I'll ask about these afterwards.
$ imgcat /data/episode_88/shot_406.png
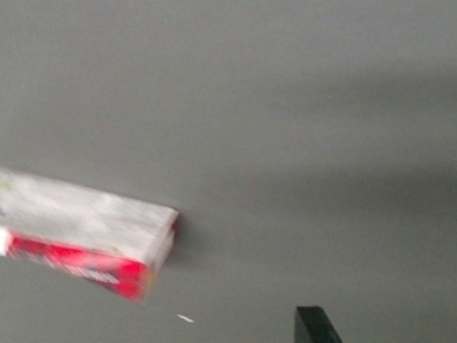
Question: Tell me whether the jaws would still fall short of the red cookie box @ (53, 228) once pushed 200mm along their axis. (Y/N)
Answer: Y

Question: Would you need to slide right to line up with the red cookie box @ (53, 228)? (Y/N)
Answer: N

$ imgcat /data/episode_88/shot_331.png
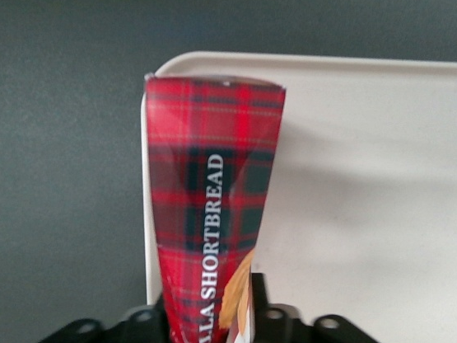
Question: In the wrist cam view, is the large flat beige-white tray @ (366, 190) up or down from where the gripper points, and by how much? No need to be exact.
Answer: In the gripper frame, the vertical correction needed to align with the large flat beige-white tray @ (366, 190) is 40mm up.

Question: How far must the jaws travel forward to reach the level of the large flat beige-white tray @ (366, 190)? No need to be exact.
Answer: Projected onto the approach axis, the distance from the fingertips to the large flat beige-white tray @ (366, 190) comes to 56mm.

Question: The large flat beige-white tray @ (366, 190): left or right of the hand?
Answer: The side of the gripper that the large flat beige-white tray @ (366, 190) is on is the right.

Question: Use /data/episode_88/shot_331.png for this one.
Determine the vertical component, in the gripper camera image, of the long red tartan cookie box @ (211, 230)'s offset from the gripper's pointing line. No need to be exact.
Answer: The vertical component of the long red tartan cookie box @ (211, 230)'s offset from the gripper axis, in the wrist image, is 49mm up.

